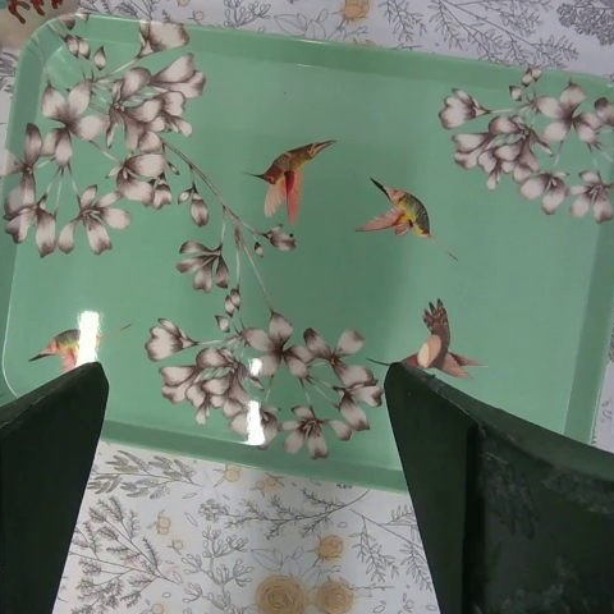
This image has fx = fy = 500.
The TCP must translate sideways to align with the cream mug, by 6.7 in to the left.
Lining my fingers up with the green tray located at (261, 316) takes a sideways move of 0.5 in to the right.
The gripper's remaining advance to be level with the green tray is 6.2 in.
